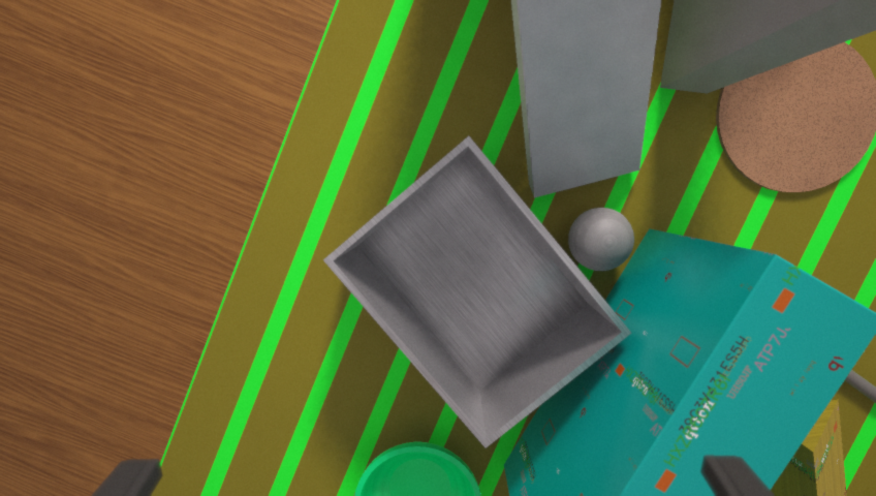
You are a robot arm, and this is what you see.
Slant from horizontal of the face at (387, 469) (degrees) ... 36°
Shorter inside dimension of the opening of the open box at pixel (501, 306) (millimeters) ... 94 mm
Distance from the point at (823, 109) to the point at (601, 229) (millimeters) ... 169 mm
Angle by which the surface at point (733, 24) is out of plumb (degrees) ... 0°
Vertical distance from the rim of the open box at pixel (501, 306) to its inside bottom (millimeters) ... 75 mm
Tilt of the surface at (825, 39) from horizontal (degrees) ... 90°
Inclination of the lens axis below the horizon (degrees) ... 84°
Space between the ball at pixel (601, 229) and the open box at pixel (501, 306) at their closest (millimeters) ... 7 mm
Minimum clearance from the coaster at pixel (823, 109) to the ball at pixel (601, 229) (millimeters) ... 81 mm
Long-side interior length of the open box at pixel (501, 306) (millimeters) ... 129 mm
